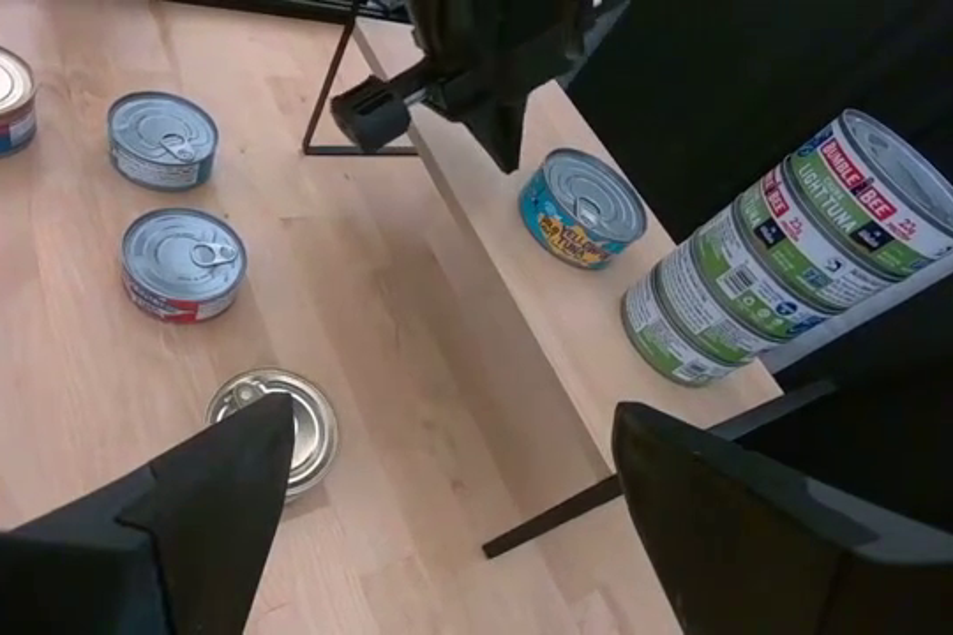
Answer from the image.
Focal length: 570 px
Prompt: If the green-sided tuna tin at (888,203) were nudged toward the picture's centre line, which way would it travel, left or right?
Response: left

Prompt: If a curtain were drawn across the photo starting from the left edge, would the green-sided tuna tin at (888,203) be hidden before the centre is?
Response: no

